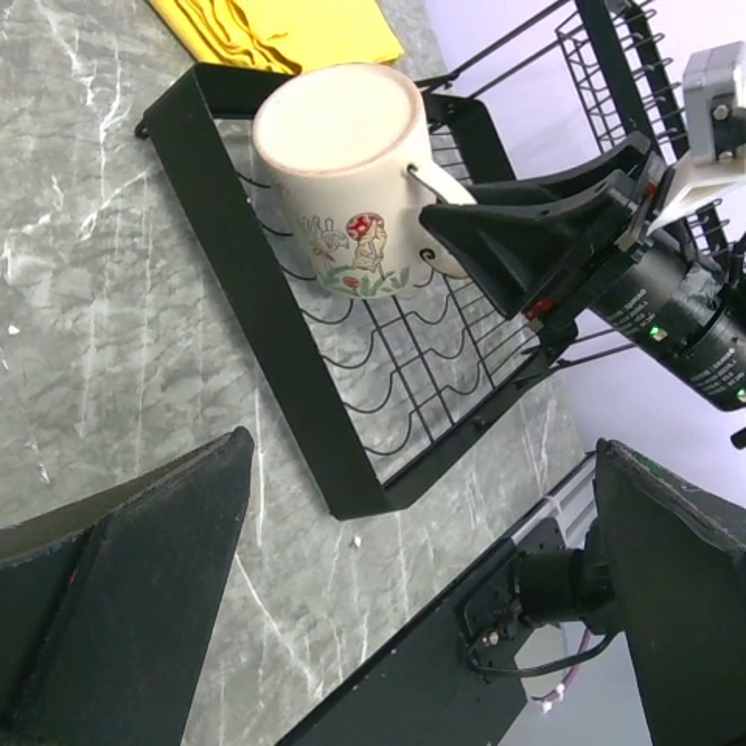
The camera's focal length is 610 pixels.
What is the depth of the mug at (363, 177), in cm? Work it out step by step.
Real span ≈ 14.2 cm
Edges: (311, 72), (416, 284)
Span in the image = sqrt((416 - 311)^2 + (284 - 72)^2) = 237 px
Distance from the camera = focal length * real span / span in the image = 610 * 14.2 / 237 = 36.5 cm
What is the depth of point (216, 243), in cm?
35.8
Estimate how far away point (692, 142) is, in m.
0.265
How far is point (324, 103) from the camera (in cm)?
35.9
